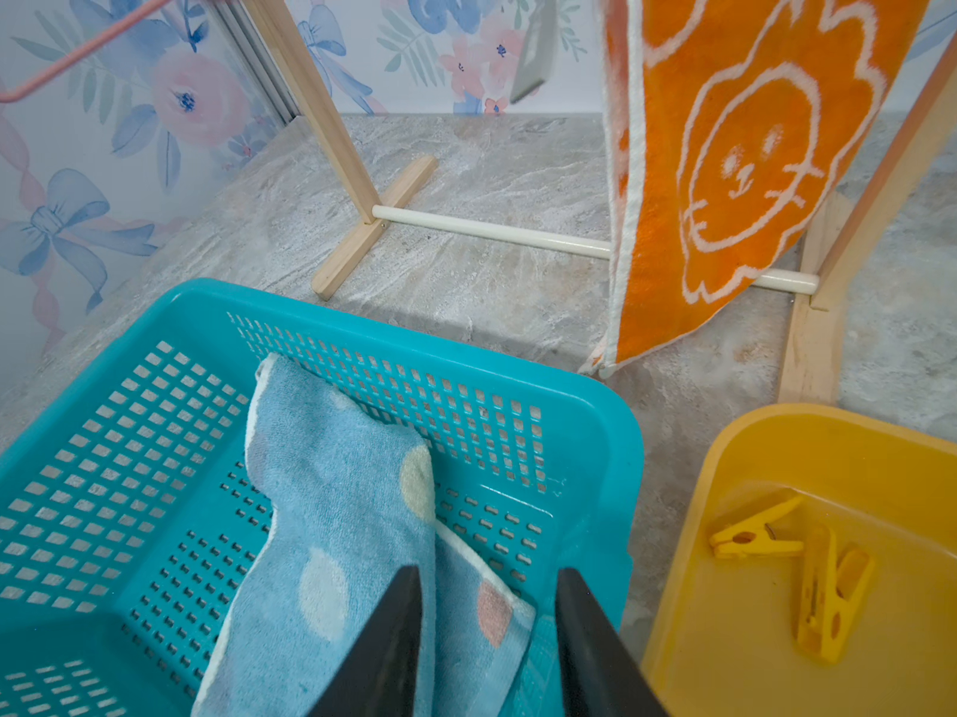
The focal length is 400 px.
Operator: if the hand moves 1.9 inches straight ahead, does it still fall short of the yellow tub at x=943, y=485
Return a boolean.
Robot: true
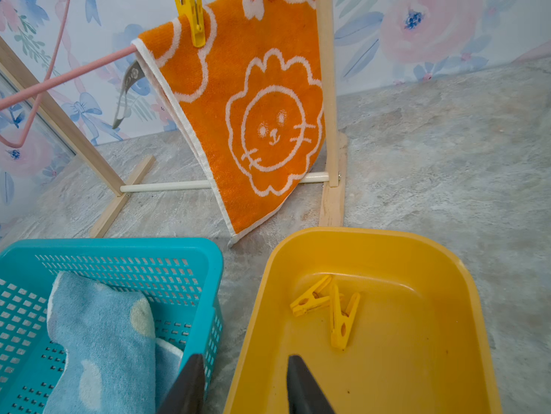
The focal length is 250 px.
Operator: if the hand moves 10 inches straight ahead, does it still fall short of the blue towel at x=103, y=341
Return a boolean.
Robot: false
